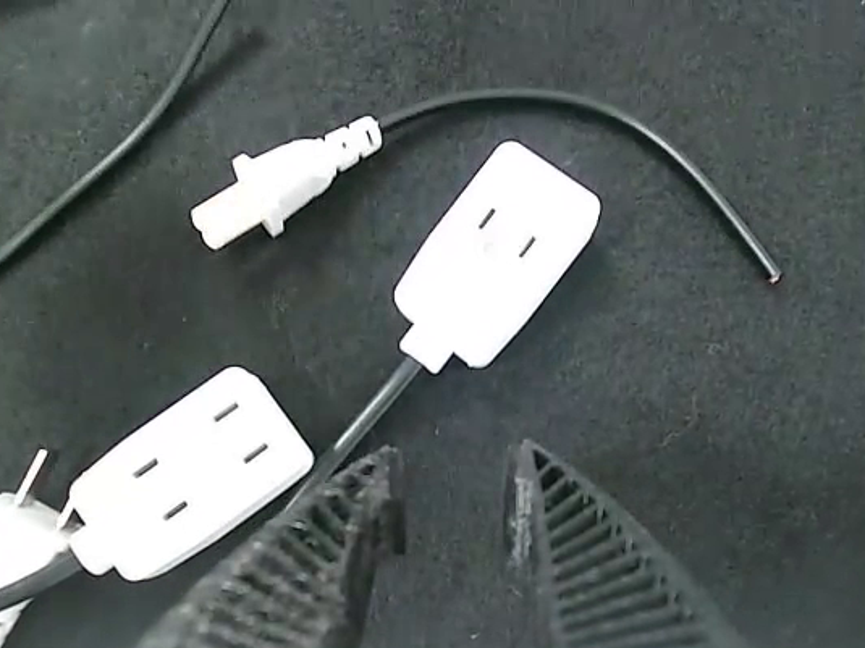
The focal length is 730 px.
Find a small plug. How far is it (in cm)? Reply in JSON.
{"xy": [282, 178], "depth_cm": 18.0}
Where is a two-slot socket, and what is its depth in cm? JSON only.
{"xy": [228, 411], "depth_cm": 16.9}
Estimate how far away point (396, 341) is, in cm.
18.9
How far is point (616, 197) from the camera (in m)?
0.194
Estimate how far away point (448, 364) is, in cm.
18.8
